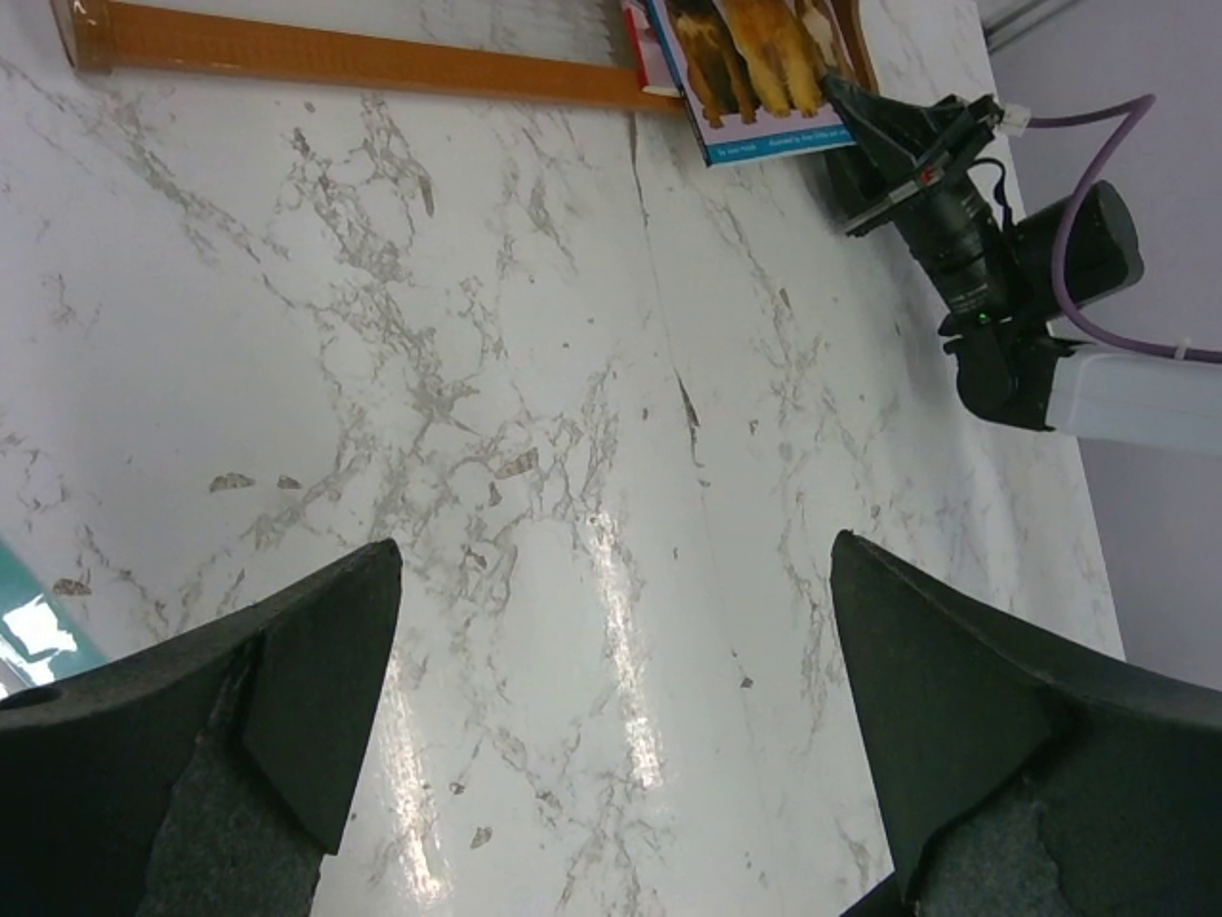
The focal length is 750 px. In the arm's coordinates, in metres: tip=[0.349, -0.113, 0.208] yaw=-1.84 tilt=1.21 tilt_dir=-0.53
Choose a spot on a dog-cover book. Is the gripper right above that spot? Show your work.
Dog-cover book: at (749, 62)
Where the gripper would land: (348, 604)
Error right in the image: about 0.192 m
Error up in the image: about 0.327 m
Image right, in the arm's axes = (cos(yaw), sin(yaw)) = (cos(-1.84), sin(-1.84)) = (-0.266, -0.964)
Image up, in the arm's axes = (-sin(yaw), cos(yaw)) = (0.964, -0.266)
Move = error right * image right + error up * image up = 0.192 * (-0.266, -0.964) + 0.327 * (0.964, -0.266) = (0.264, -0.272) m
Target = tip + move = (0.349, -0.113) + (0.264, -0.272) = (0.613, -0.385) m
Length of the move = sqrt(0.264^2 + (-0.272)^2) = 0.379 m
Lined up (within 0.02 m)? 0.379 >= 0.02, so no
